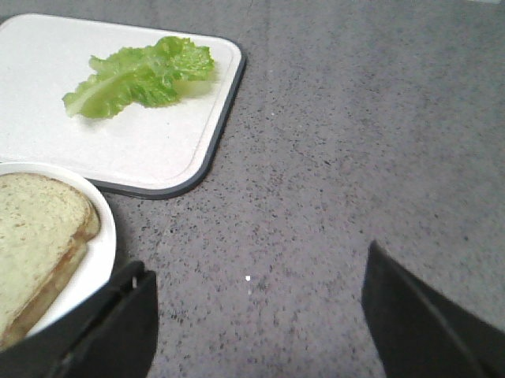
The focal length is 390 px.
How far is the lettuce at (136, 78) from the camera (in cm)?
38.2
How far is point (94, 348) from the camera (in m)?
0.077
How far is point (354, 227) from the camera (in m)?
0.318
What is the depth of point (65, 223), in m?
0.280
